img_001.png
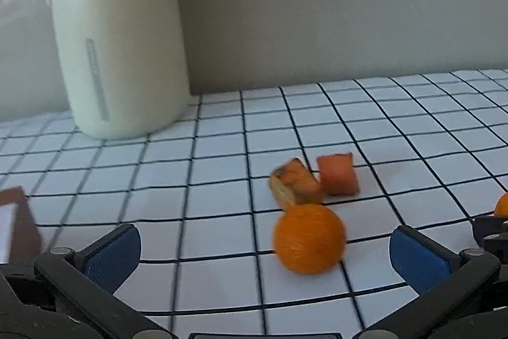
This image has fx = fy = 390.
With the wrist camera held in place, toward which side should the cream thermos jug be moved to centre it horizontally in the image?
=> right
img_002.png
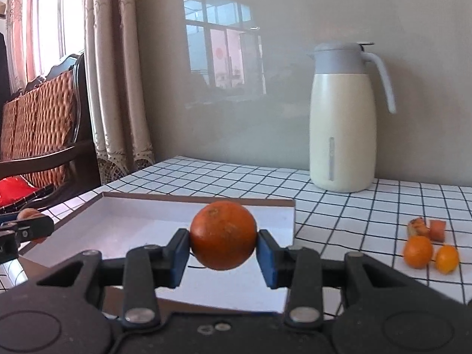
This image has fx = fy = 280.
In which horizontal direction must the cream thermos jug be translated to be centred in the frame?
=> left
